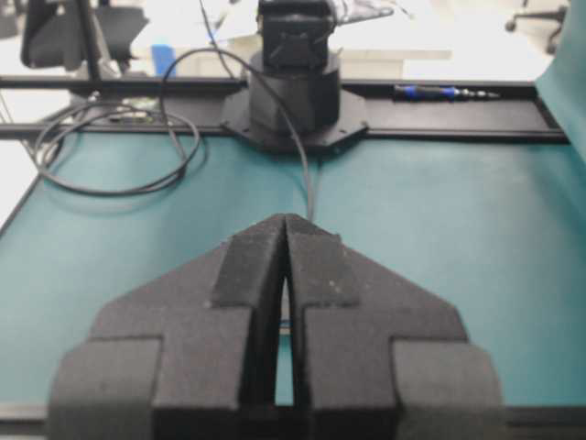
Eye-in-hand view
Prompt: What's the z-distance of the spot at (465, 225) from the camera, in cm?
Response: 61.5 cm

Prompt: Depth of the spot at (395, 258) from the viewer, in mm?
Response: 568 mm

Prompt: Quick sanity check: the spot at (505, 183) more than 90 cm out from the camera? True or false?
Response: false

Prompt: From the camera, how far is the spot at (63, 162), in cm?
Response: 74.0 cm

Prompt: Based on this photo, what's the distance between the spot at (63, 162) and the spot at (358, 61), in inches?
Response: 31.6 in

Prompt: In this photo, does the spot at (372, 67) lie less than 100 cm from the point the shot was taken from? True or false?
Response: false

